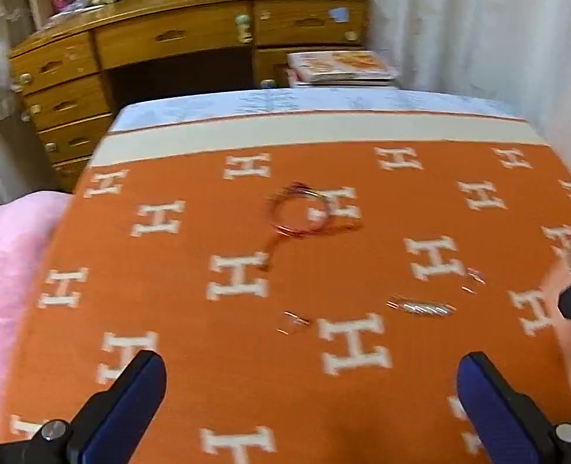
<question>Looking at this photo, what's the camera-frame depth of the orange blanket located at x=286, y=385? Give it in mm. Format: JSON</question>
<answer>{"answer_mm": 233}</answer>
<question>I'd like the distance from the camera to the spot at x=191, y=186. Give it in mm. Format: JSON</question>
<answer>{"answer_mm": 377}</answer>
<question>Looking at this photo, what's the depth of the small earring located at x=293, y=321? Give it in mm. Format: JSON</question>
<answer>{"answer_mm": 267}</answer>
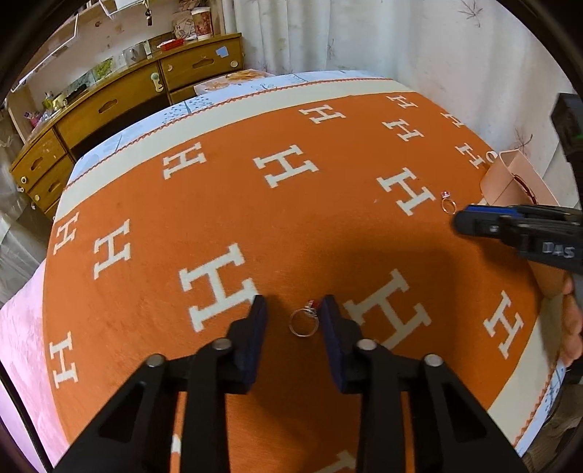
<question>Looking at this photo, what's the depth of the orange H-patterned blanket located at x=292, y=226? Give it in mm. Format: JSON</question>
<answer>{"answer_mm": 156}</answer>
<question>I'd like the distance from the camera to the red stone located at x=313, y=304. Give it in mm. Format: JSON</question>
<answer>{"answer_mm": 128}</answer>
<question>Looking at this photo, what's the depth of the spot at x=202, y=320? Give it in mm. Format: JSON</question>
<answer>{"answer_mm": 123}</answer>
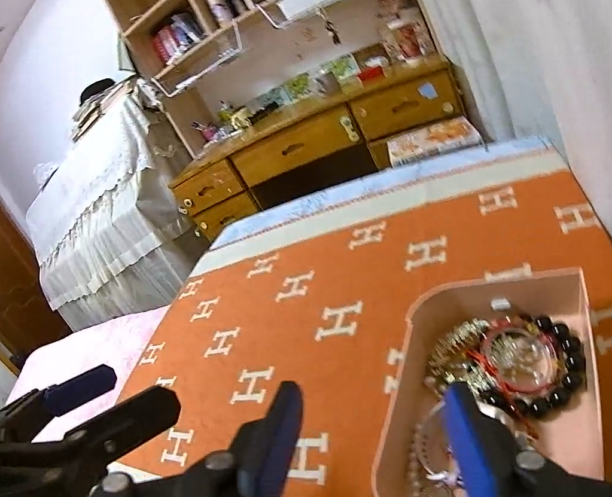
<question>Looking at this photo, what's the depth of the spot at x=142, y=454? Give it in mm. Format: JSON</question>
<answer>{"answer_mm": 363}</answer>
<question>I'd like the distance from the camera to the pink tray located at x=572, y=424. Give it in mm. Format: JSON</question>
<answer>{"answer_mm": 164}</answer>
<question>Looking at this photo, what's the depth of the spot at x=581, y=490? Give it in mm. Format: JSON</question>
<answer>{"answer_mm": 52}</answer>
